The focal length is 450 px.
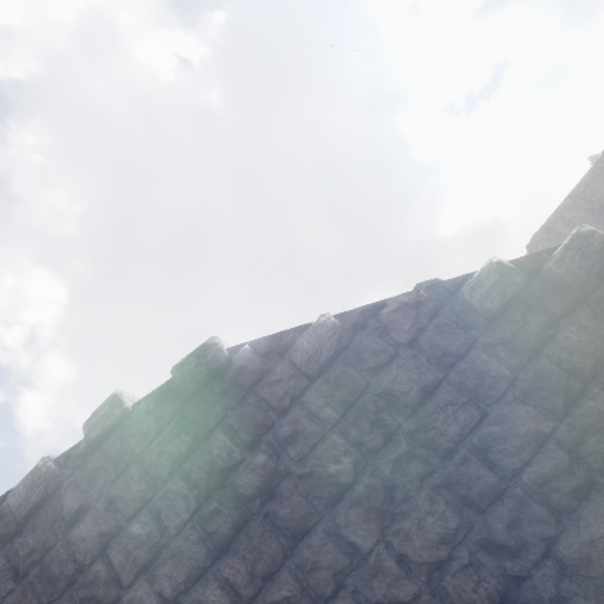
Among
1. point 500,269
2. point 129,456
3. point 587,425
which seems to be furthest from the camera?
point 129,456

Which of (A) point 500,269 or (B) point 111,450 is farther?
(B) point 111,450

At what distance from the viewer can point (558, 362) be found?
4393 millimetres

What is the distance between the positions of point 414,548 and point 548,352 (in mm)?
2170

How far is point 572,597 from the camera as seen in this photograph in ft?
12.3

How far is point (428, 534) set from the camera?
415cm

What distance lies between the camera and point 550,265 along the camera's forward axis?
15.3ft

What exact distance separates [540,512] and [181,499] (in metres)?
3.38

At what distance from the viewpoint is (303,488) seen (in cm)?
456

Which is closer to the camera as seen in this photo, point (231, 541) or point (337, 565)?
point (337, 565)

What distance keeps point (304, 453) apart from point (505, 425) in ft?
6.25

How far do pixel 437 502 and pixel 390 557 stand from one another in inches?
24.7

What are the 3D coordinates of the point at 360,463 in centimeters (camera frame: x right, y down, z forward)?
(55, 154, 451)

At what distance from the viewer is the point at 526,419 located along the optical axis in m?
4.28

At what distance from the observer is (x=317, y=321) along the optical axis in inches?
202

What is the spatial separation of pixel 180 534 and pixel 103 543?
938mm

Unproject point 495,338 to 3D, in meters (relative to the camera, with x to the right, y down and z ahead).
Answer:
(1.90, 0.35, 4.62)

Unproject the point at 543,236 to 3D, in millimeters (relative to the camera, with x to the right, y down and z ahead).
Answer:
(11326, -3159, 21719)

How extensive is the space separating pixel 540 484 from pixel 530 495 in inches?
5.0

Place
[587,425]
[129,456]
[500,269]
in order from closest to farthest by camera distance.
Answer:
[587,425] < [500,269] < [129,456]

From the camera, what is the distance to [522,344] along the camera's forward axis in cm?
453

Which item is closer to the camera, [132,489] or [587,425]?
[587,425]

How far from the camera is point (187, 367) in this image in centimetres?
533
